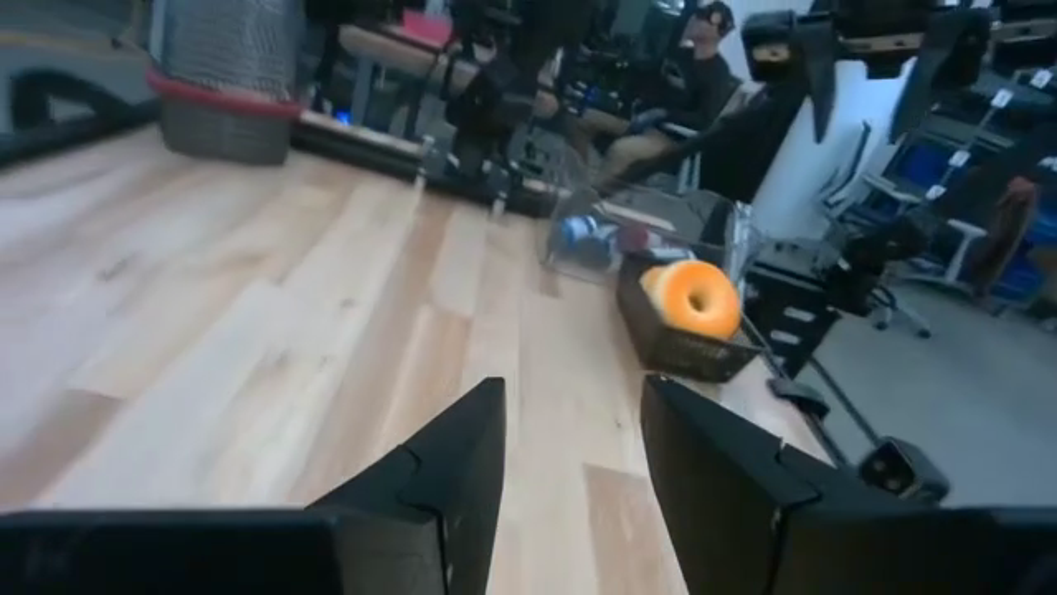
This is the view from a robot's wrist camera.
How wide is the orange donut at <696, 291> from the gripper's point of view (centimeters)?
8.0 cm wide.
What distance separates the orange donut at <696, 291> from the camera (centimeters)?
Looks like 47.7 cm.
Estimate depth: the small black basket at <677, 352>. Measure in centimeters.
Maybe 47.3 cm.
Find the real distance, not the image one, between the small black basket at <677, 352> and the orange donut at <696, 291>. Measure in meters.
Straight line: 0.057 m.
